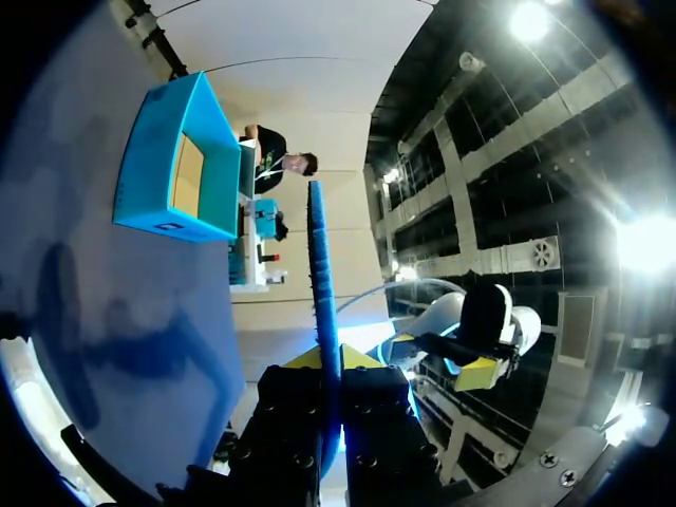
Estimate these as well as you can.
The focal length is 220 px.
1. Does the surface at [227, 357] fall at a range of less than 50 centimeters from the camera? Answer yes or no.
no
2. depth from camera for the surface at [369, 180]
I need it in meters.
Relative to the camera, the surface at [369, 180] sits at a depth of 5.849 meters.
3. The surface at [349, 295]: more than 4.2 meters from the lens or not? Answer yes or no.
no
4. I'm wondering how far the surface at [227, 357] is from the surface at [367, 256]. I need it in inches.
Between the surface at [367, 256] and the surface at [227, 357], the distance is 75.1 inches.
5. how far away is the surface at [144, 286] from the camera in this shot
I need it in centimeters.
In this image, the depth of the surface at [144, 286] is roughly 32.7 centimeters.
